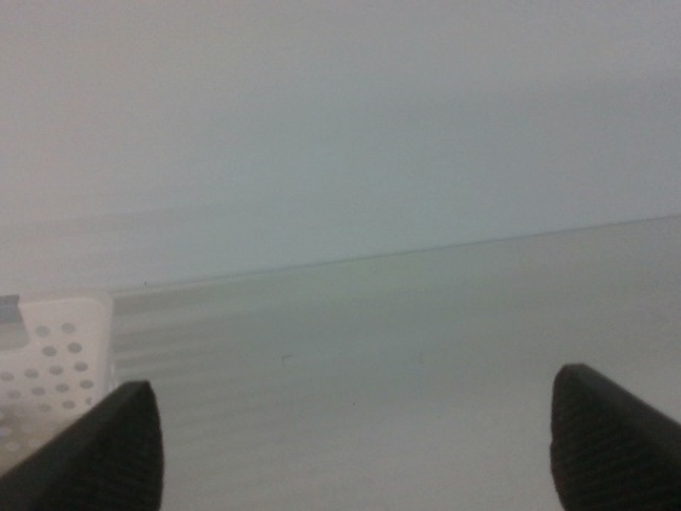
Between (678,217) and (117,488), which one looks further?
(678,217)

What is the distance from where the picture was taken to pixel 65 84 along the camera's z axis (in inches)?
19.47

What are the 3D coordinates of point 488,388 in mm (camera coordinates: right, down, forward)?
(123, 110, 533)

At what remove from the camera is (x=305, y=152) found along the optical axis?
557 mm

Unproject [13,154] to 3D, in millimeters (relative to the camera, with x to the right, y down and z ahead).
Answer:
(-262, -81, 518)

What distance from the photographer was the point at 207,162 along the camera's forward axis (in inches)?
21.65

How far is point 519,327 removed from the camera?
1.940 feet

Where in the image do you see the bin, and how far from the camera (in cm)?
(23, 356), 40.6 cm

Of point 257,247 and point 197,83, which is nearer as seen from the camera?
point 197,83

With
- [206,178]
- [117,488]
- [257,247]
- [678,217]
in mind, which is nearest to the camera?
[117,488]

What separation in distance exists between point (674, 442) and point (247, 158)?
0.492 m

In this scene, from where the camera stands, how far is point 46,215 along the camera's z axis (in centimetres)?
55.4

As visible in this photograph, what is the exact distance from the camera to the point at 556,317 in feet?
1.972

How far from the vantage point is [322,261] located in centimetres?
64.1

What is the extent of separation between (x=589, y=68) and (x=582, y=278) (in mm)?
205

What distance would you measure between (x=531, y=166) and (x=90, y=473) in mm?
583

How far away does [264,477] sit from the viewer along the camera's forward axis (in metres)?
0.463

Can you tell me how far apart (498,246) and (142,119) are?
1.256 feet
